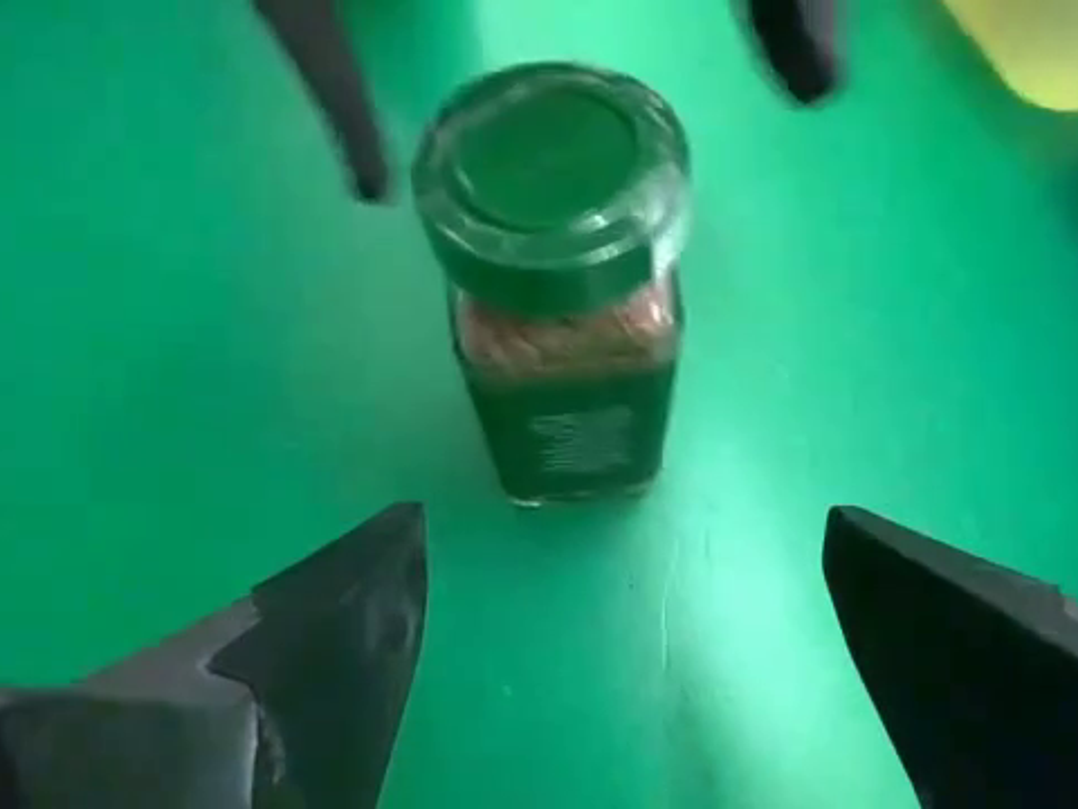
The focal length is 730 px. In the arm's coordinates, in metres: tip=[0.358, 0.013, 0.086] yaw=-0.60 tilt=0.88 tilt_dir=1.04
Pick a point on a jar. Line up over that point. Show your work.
Jar: at (549, 268)
Spot straight below the gripper: (634, 648)
Offset right in the picture ≈ -0.012 m
Offset up in the picture ≈ 0.034 m
Picture right, in the arm's axes = (cos(yaw), sin(yaw)) = (cos(-0.60), sin(-0.60)) = (0.825, -0.565)
Picture up, in the arm's axes = (-sin(yaw), cos(yaw)) = (0.565, 0.825)
Move = offset right * picture right + offset up * picture up = -0.012 * (0.825, -0.565) + 0.034 * (0.565, 0.825) = (0.009, 0.035) m
Goal = tip + move = (0.358, 0.013) + (0.009, 0.035) = (0.367, 0.048) m
Distance to move = sqrt(0.009^2 + 0.035^2) = 0.036 m
Lined up before the move (within 0.02 m)? 0.036 >= 0.02, so no
